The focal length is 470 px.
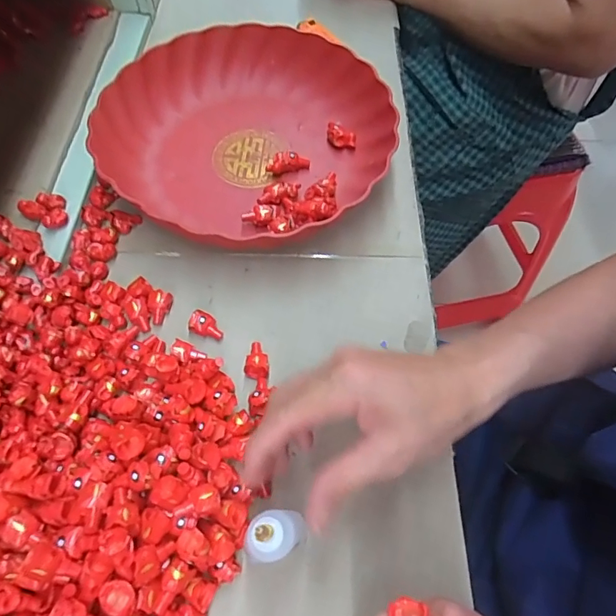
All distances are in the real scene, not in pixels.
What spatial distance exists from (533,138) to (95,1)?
53.1cm

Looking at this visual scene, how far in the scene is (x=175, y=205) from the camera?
15.74 inches

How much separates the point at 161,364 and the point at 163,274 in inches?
3.28

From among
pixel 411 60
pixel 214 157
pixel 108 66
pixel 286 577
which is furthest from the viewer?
pixel 411 60

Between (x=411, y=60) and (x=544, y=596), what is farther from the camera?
(x=411, y=60)

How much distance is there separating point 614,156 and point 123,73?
160.0 centimetres

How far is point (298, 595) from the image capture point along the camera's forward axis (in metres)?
0.271

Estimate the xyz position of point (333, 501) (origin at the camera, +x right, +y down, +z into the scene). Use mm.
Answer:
(13, 96, 234)

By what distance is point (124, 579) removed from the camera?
24.0cm

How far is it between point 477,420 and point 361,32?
45.1cm

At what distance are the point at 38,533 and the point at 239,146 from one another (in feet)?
1.099

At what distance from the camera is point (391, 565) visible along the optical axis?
0.281 meters

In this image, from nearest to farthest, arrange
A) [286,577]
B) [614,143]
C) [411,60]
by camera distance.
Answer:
[286,577] → [411,60] → [614,143]

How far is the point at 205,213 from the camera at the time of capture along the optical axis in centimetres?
39.6

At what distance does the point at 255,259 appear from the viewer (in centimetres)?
37.9

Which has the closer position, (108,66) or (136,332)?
(136,332)

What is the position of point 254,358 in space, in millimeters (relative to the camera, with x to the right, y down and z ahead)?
(-37, 35, 330)

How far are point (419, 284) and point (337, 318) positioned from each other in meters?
0.072

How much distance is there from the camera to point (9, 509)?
258mm

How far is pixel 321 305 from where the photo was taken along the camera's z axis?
1.191 ft

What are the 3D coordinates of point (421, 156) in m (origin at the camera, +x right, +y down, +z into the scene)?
(0.149, -0.199, 0.620)

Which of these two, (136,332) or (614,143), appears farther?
(614,143)

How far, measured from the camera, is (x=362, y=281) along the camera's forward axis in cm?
37.6
